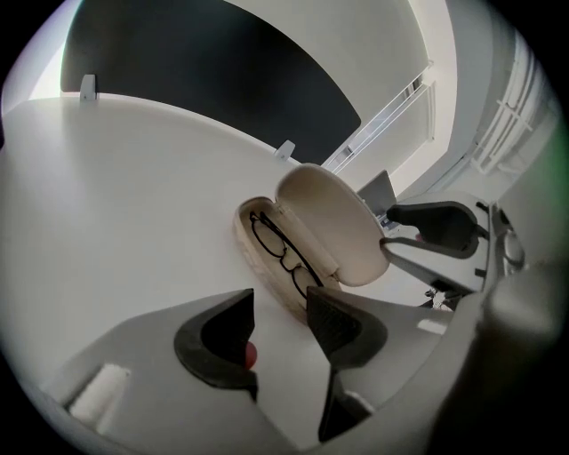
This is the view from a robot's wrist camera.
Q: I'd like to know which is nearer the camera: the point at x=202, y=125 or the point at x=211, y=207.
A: The point at x=211, y=207
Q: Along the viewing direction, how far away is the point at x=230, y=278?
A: 0.111 m
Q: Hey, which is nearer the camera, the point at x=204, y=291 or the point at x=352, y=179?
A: The point at x=204, y=291
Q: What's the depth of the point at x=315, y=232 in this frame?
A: 0.167 m
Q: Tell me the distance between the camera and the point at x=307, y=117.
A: 0.291 m
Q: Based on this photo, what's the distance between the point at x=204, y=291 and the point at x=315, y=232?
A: 0.135 m
